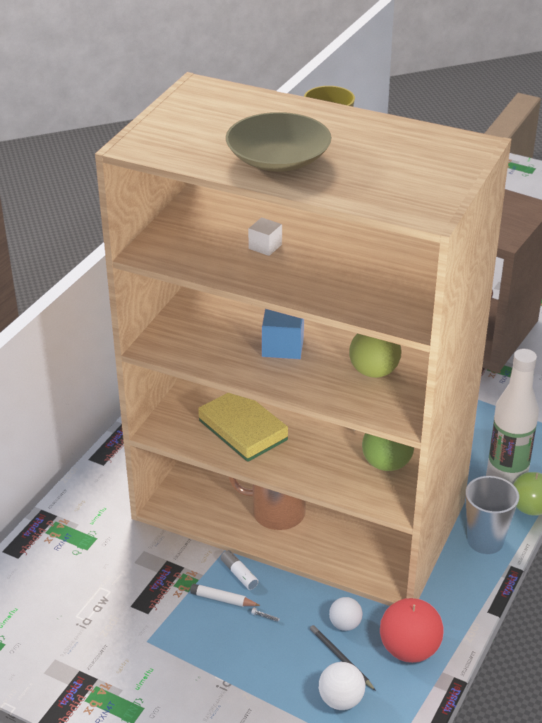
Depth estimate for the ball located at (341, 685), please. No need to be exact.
About 5 ft.
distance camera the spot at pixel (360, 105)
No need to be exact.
It's roughly 9 ft from the lens.
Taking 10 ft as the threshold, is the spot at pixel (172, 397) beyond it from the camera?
no
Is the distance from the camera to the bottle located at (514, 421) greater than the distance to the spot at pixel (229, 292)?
yes
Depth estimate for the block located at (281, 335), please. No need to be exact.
That's 5 ft.
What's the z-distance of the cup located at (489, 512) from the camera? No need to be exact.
6 ft or so.
